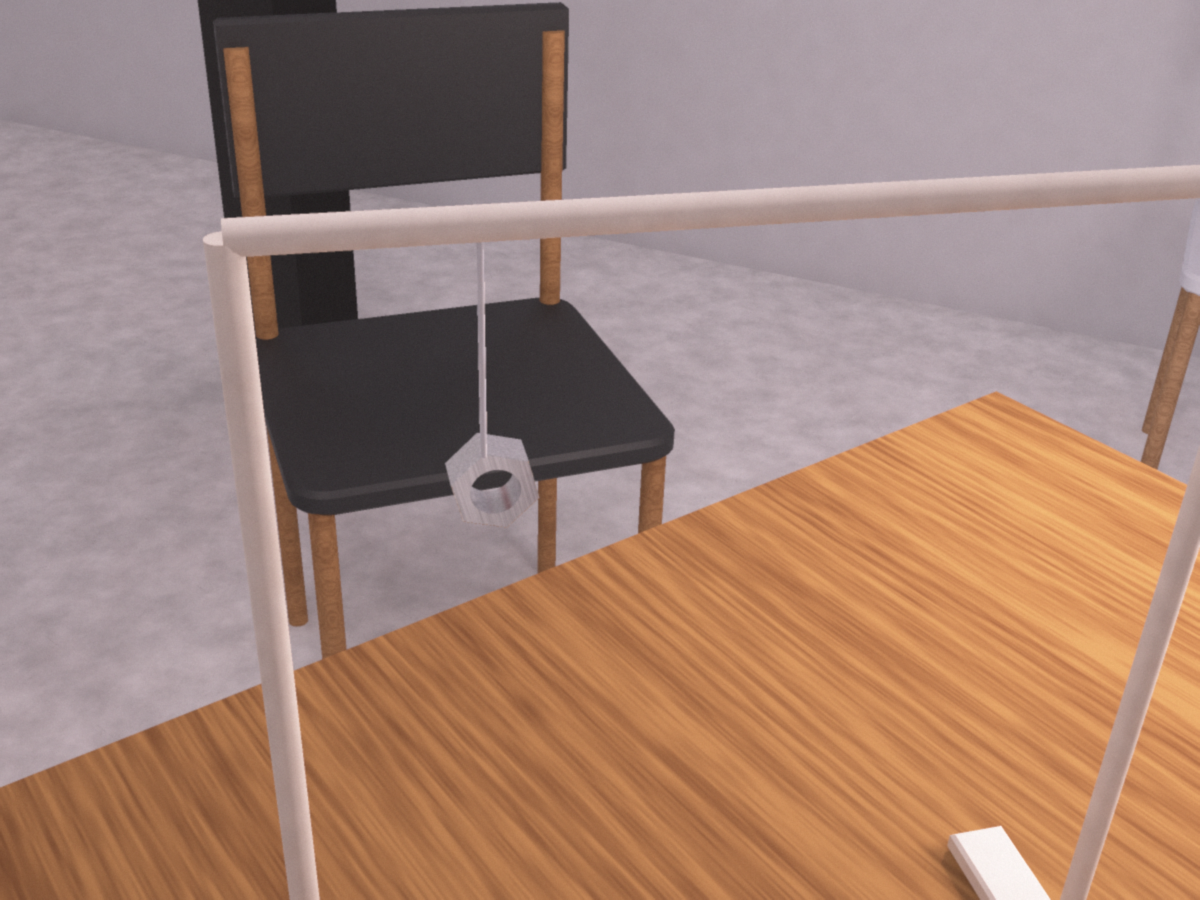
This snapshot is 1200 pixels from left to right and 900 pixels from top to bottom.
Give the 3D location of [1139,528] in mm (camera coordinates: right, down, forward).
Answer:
(401, 58, 967)

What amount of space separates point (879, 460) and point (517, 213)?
2.373 ft

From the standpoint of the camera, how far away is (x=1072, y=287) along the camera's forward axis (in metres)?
2.795

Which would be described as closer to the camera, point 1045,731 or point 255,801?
point 255,801

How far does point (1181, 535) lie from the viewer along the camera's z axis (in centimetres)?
49.7

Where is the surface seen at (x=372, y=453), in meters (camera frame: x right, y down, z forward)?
(-0.248, 0.004, 1.414)

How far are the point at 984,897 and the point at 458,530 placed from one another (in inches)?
59.58

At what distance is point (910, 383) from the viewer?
260.5 cm

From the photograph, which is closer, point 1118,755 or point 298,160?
point 1118,755

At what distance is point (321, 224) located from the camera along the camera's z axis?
352 mm

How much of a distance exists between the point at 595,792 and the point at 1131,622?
39.4 centimetres

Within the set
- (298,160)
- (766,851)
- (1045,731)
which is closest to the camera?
(766,851)

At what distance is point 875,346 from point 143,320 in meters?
1.548

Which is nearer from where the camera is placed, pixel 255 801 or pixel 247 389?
pixel 247 389

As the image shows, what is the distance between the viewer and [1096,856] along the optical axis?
0.583 metres

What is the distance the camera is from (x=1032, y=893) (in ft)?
2.143

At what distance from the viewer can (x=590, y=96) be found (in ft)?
10.064

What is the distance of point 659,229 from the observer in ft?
1.238

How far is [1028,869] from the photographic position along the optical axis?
2.186 feet

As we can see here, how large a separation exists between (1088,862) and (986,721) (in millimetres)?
196

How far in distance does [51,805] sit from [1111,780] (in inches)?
21.10

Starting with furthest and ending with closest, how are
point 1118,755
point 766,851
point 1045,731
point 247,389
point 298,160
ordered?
point 298,160
point 1045,731
point 766,851
point 1118,755
point 247,389

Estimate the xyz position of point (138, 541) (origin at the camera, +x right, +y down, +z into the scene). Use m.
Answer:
(-0.729, 0.144, 2.052)
